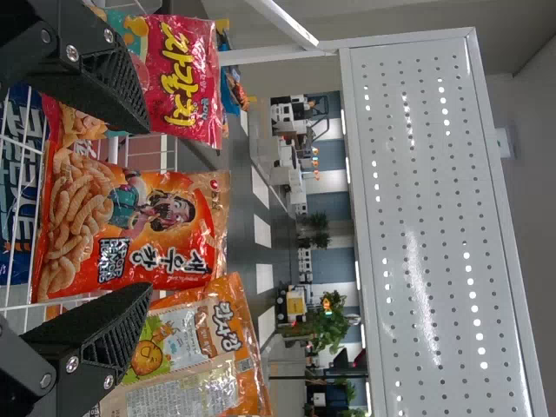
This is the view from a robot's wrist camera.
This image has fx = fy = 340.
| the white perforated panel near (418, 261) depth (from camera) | 42.4 centimetres |
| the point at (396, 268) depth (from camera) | 42.5 centimetres |
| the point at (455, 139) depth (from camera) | 44.5 centimetres |
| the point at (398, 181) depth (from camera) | 44.3 centimetres |
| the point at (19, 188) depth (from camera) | 38.5 centimetres |
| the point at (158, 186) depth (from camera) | 42.3 centimetres |
